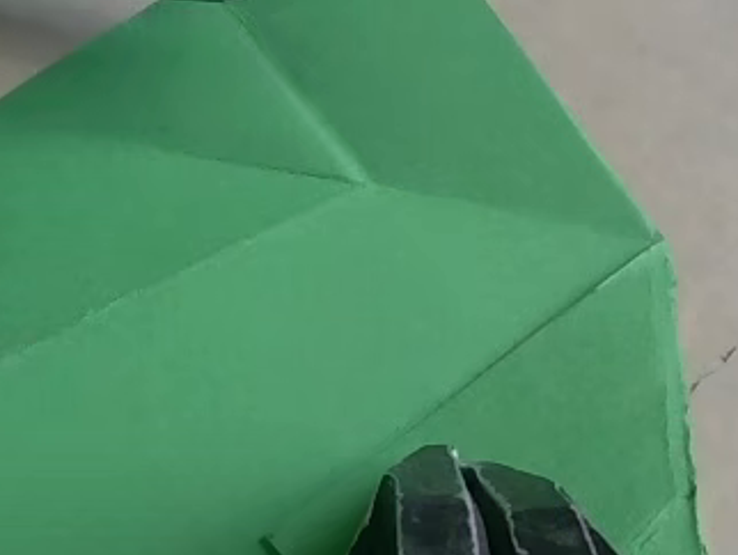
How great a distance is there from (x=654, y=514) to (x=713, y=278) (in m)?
0.040

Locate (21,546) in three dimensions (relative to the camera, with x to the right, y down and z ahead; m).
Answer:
(-0.038, 0.030, 0.097)

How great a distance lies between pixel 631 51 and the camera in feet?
0.527

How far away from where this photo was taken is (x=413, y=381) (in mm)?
112

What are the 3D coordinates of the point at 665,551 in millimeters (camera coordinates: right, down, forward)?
(35, 32, 101)

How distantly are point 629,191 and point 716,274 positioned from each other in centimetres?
1.9

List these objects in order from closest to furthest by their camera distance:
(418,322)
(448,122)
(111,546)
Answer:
(111,546) → (418,322) → (448,122)

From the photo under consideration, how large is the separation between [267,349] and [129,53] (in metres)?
0.062

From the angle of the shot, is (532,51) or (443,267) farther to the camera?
(532,51)

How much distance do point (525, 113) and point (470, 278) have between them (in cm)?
3.3

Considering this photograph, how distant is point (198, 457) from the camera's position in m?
0.105

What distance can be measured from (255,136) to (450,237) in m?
0.036

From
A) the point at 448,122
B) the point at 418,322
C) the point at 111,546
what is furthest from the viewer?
the point at 448,122

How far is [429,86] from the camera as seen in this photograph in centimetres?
14.4

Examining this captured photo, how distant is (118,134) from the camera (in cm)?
14.1

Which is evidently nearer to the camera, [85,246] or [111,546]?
[111,546]

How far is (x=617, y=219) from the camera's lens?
0.132m

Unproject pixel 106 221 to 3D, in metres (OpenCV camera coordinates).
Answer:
(-0.037, -0.008, 0.129)

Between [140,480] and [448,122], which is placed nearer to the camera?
[140,480]

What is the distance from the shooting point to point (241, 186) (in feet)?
0.439

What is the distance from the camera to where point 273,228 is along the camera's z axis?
129mm

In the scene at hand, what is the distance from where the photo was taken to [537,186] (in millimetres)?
135

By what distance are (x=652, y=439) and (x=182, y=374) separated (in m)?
0.059
